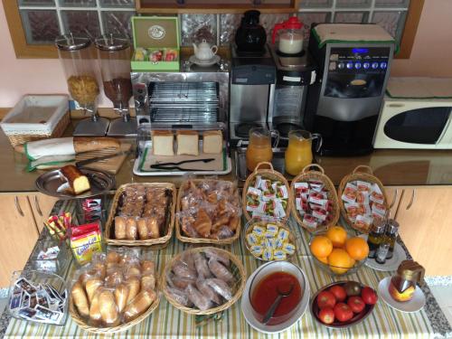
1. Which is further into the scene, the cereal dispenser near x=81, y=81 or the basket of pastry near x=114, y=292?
the cereal dispenser
